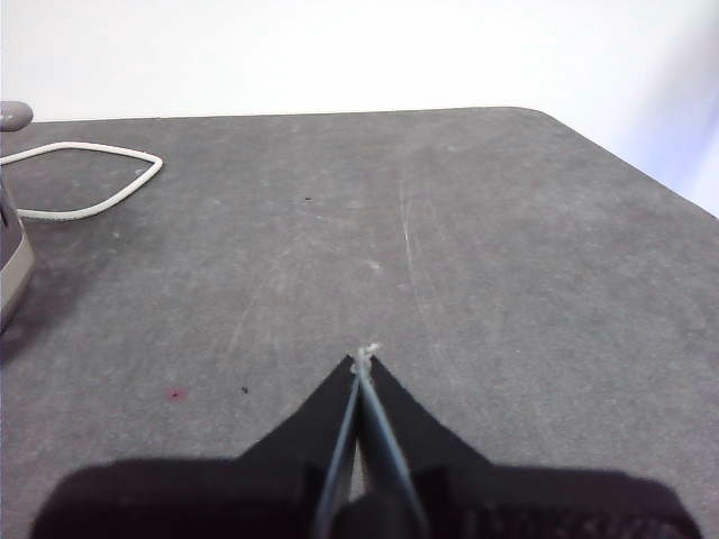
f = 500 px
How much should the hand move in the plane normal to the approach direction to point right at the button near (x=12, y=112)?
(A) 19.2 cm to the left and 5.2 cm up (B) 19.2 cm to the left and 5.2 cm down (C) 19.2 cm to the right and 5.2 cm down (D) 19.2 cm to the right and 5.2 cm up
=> A
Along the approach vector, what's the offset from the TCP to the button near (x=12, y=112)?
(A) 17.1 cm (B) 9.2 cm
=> A
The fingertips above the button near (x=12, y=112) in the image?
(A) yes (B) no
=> B
